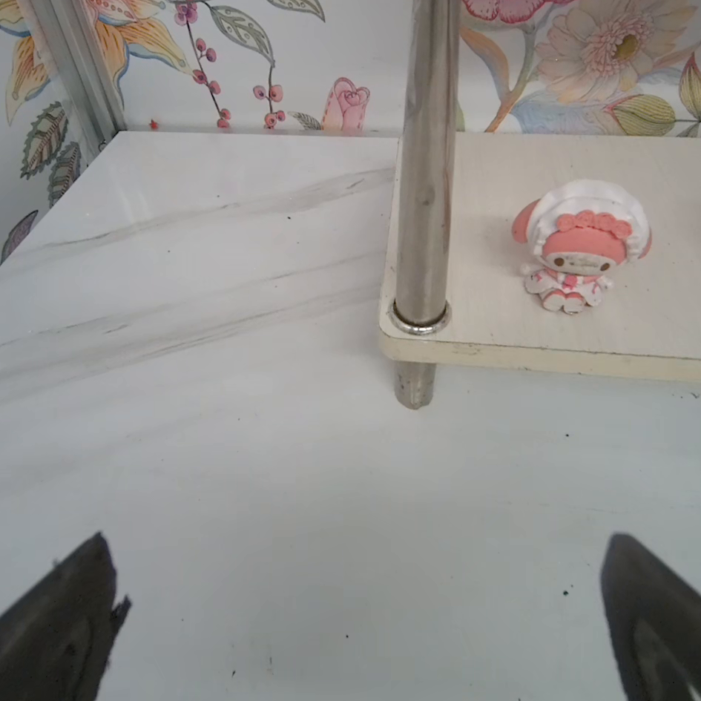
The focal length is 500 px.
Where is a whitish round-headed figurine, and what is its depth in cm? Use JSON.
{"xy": [582, 228], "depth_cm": 21.6}
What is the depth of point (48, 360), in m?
0.325
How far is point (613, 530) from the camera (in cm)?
24.0
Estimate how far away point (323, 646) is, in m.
0.212
